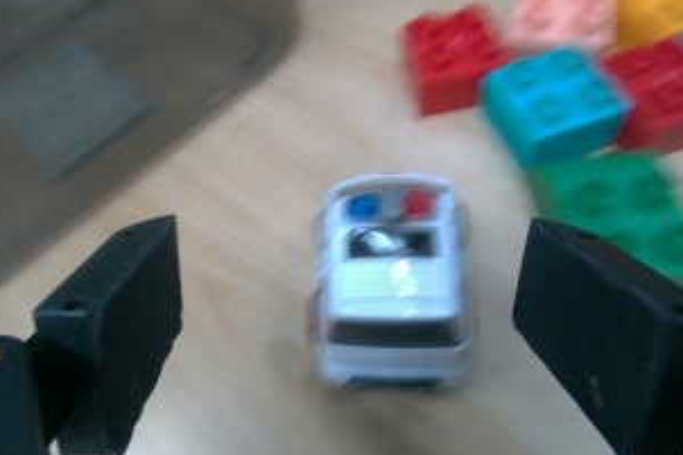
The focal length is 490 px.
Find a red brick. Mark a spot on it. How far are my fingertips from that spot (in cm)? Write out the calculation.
Where the fingertips would meet: pixel (338, 254), depth: about 11.2 cm
Red brick: pixel (455, 57), depth: about 16.7 cm
Forward = object depth - fingertip depth = 16.7 - 11.2 = 5.5 cm
Right of the fingertips: about 4.4 cm
Down from the fingertips: about -6.4 cm
Straight-line distance = sqrt(forward^2 + right^2 + down^2) = sqrt(5.5^2 + 4.4^2 + (-6.4)^2) = 9.5 cm
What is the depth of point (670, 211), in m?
0.13
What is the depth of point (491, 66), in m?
0.17
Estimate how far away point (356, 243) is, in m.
0.12
